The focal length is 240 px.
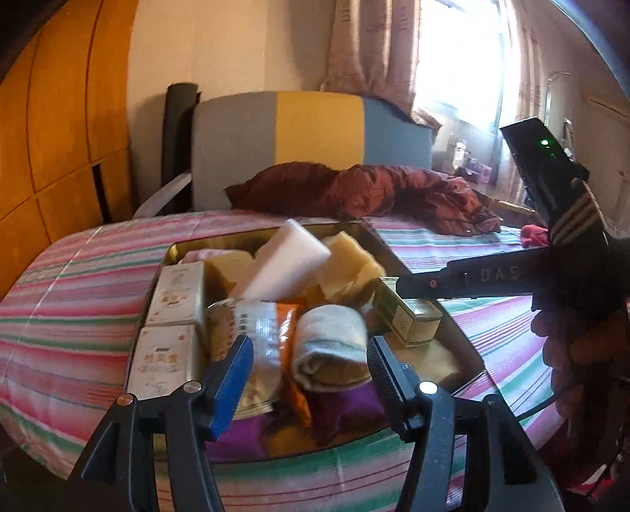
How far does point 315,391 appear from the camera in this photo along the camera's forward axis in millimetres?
161

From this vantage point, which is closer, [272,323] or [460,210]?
[272,323]

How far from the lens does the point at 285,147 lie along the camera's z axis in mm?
909

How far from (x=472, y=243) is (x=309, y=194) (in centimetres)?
39.6

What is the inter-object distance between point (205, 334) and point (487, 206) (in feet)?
4.033

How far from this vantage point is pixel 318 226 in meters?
0.342

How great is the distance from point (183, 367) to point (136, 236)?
0.418 meters

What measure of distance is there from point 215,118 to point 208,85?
32.8 cm

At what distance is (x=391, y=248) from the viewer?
408 millimetres

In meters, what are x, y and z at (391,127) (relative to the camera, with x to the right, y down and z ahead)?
(0.375, -0.677, 0.913)

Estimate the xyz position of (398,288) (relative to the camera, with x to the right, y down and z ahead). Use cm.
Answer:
(6.8, 1.0, 17.8)

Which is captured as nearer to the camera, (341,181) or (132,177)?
(341,181)

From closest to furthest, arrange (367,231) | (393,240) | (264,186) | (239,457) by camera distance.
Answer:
(239,457)
(367,231)
(393,240)
(264,186)

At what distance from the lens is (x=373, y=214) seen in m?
0.513

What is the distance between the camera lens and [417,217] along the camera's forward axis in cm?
52.8

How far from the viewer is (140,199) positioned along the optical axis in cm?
114.8

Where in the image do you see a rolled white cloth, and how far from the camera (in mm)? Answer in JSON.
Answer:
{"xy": [333, 345], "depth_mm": 149}

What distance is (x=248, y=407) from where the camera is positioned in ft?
0.449
